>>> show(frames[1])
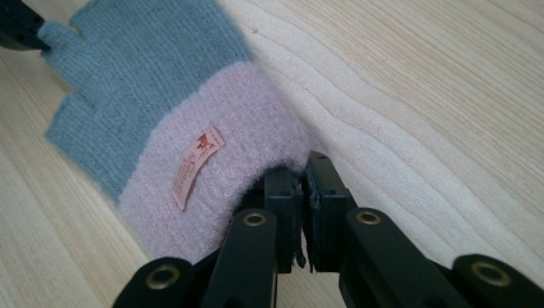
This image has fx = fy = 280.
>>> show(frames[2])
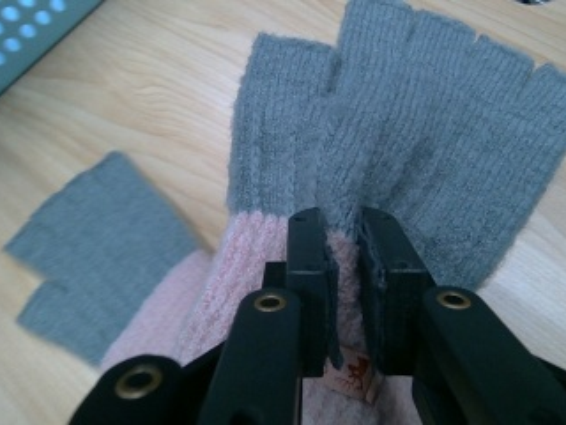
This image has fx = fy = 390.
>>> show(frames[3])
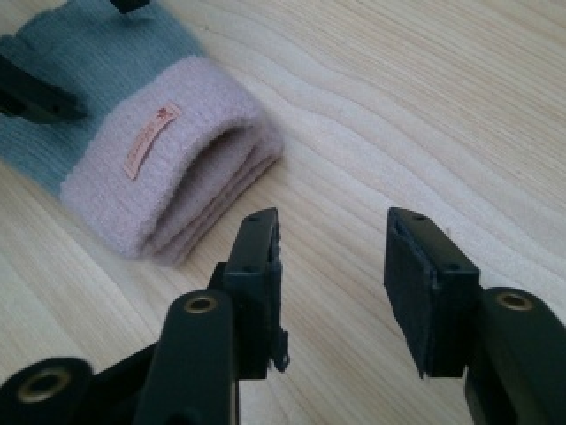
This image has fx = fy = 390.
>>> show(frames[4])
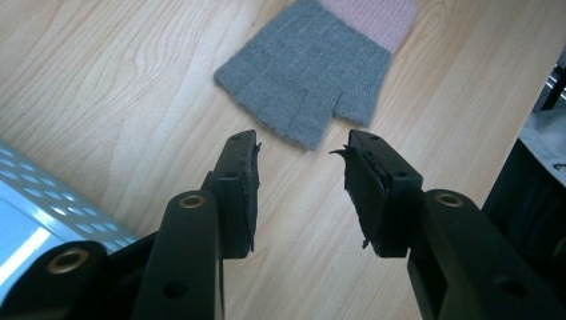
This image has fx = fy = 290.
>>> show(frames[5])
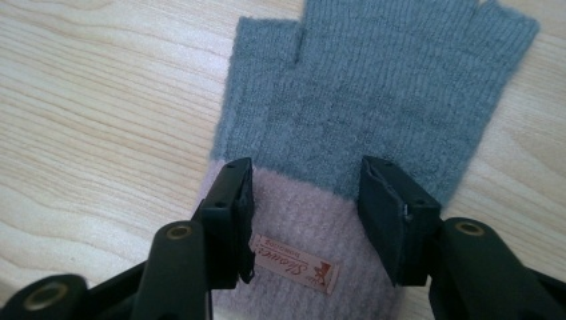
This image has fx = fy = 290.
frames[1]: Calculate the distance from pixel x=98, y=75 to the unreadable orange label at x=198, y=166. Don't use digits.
nine centimetres

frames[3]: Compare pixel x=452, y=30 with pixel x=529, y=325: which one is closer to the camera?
pixel x=529, y=325

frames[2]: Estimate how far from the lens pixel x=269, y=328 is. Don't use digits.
six centimetres

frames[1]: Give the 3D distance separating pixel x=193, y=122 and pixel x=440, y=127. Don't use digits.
twelve centimetres

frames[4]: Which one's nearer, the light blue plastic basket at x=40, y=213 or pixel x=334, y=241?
the light blue plastic basket at x=40, y=213

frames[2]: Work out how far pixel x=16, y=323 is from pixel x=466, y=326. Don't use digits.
twenty-seven centimetres

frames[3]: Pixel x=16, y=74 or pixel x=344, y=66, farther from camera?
pixel x=344, y=66

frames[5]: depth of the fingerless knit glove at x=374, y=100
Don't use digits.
twelve centimetres

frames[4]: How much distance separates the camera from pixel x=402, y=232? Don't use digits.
eight centimetres

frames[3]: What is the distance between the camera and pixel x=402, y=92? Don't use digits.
eighteen centimetres

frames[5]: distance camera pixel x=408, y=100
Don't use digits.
twelve centimetres

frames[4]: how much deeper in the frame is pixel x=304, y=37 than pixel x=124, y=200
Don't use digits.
three centimetres

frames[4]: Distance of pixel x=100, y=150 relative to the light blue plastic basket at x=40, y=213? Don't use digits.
nine centimetres

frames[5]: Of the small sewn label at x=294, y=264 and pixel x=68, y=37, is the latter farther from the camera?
yes

